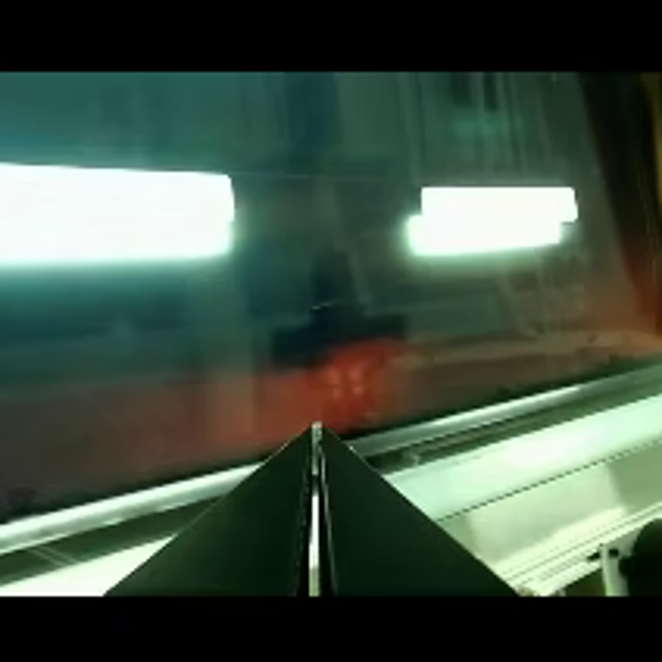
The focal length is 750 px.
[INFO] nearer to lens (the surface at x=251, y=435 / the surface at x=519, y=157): surface at x=251, y=435
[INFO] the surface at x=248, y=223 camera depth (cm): 45.2
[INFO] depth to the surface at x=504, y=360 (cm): 58.1
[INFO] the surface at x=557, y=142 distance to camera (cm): 64.5
